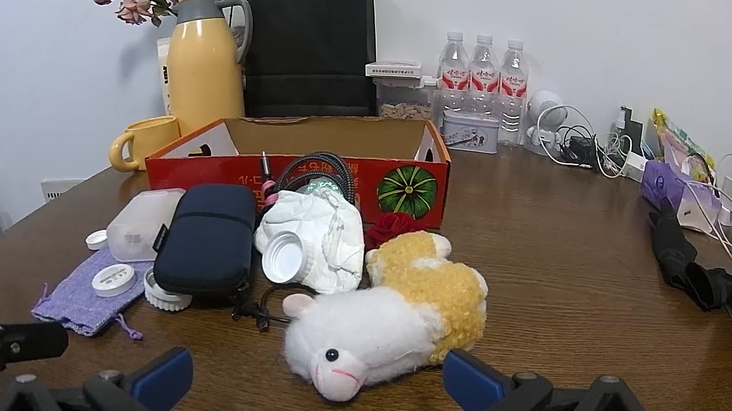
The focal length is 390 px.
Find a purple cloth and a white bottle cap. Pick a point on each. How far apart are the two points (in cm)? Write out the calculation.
Purple cloth: at (75, 306), depth: about 26.8 cm
White bottle cap: at (287, 259), depth: about 30.4 cm
Difference across the image: about 17.9 cm
Depth difference = 30.4 - 26.8 = 3.6 cm
Distance = sqrt(difference across the image^2 + depth difference^2) = sqrt(17.9^2 + 3.6^2) = 18.3 cm
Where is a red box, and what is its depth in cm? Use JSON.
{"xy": [408, 180], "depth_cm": 36.1}
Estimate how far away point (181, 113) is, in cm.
62.3
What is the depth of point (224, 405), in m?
0.204
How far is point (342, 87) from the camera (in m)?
0.678
